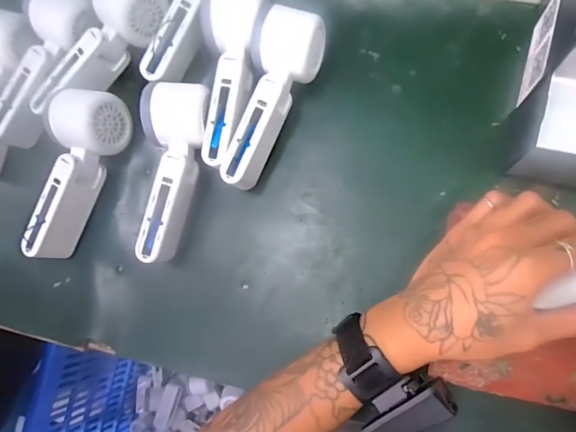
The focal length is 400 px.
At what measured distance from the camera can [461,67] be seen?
14.45 inches

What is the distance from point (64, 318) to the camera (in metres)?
0.421

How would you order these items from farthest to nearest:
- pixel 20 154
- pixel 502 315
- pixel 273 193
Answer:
1. pixel 20 154
2. pixel 273 193
3. pixel 502 315

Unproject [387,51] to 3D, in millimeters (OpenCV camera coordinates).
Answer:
(97, -158, 387)

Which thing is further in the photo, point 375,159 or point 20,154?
point 20,154

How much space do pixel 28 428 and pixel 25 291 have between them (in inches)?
16.55

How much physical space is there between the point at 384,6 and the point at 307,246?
0.242 metres

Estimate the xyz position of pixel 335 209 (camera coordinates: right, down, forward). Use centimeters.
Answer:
(4.7, -0.5, 37.7)

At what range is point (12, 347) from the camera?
72.8 centimetres

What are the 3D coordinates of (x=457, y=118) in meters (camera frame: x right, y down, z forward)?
(0.160, -0.091, 0.364)

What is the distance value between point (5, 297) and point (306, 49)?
406mm

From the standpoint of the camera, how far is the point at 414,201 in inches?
14.21

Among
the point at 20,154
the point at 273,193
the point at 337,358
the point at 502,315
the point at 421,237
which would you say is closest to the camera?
the point at 502,315

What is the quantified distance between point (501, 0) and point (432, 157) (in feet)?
0.518

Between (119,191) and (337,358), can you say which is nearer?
(337,358)

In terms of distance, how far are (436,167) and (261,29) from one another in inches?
7.83

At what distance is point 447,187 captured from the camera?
35.4cm

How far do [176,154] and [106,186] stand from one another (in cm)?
10.0

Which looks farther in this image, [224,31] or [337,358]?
[224,31]

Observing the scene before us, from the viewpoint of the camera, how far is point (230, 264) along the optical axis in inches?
15.49

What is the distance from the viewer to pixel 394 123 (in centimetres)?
37.9

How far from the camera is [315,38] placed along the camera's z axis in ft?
1.207

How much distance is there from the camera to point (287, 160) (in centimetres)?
39.6
